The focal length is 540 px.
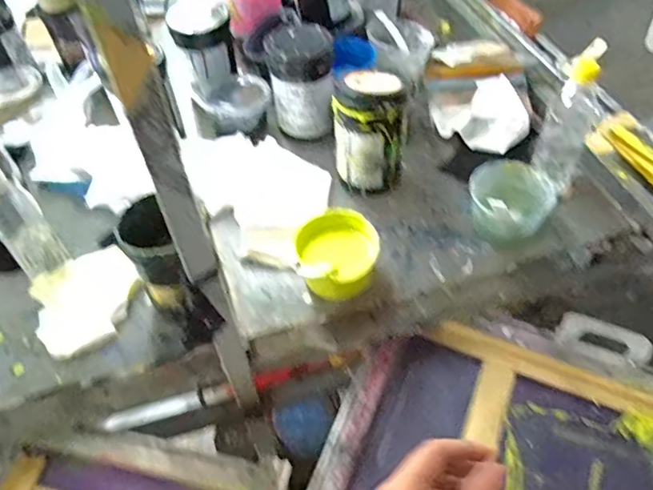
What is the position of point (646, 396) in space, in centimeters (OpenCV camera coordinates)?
(45.3, 21.5, 76.9)

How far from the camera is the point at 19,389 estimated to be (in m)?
0.686

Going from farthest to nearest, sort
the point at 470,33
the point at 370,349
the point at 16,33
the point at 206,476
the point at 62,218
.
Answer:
the point at 470,33
the point at 16,33
the point at 62,218
the point at 370,349
the point at 206,476

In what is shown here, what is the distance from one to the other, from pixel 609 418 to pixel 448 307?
26.7cm

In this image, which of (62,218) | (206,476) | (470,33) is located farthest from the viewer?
(470,33)

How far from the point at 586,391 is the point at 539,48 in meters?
0.702

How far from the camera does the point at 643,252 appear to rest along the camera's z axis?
0.854m

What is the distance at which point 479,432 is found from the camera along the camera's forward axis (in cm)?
77.2

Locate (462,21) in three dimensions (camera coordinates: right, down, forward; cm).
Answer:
(32.5, -53.3, 129.4)

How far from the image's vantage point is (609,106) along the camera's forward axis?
0.962 meters

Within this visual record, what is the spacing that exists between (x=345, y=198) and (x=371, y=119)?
0.148 metres

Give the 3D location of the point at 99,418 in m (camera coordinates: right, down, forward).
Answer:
(-0.310, 0.237, 0.742)

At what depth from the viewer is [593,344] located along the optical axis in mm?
786

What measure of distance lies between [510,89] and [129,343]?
2.509 feet

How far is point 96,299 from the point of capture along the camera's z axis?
0.756 metres

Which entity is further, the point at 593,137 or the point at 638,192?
the point at 593,137

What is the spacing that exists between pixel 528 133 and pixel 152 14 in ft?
3.129

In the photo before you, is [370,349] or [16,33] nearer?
[370,349]

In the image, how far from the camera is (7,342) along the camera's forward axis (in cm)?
73.6

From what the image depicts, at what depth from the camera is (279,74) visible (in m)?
0.896

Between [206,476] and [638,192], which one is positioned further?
[638,192]

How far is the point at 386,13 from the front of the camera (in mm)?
1116

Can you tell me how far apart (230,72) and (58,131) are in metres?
0.329
